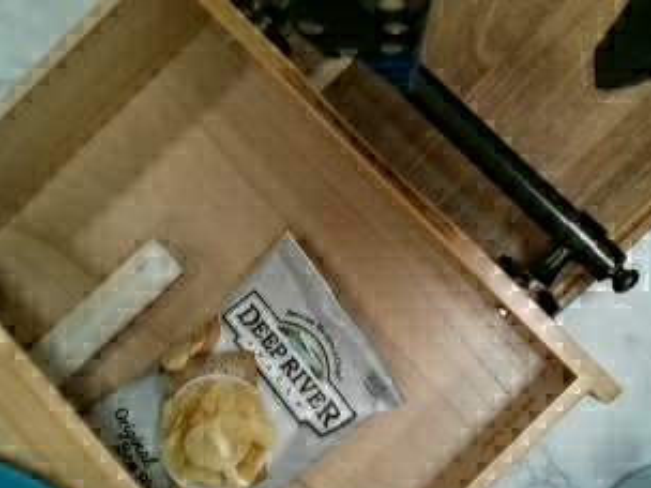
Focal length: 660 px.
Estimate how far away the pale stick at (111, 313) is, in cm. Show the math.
Actual size ≈ 3.0 cm
Opposite edges: (92, 292), (124, 327)
Apparent size = √((124 - 92)² + (327 - 292)²) = 47 px
Depth = focal length × actual size / apparent size = 660 × 3.0 / 47 = 42.1 cm
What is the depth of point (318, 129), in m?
0.45
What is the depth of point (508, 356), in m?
0.42
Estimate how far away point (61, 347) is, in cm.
41.7
